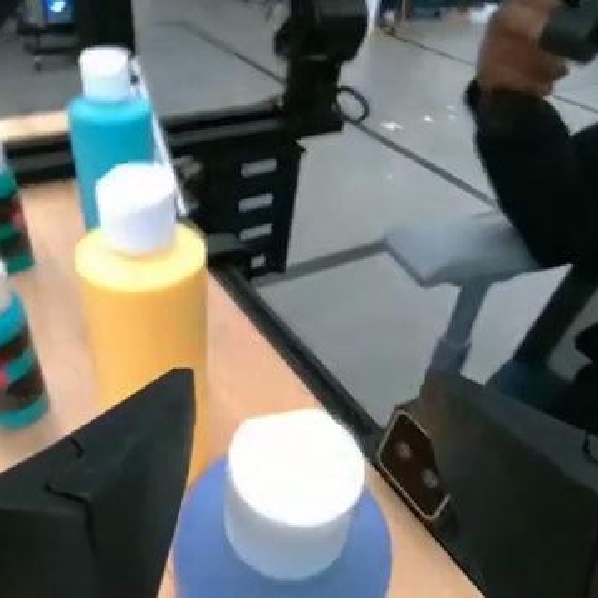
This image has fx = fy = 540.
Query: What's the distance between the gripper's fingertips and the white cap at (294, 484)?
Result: 1.7 centimeters
